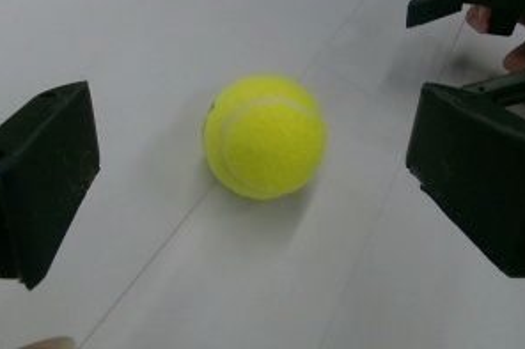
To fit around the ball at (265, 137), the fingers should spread 6.2 centimeters.
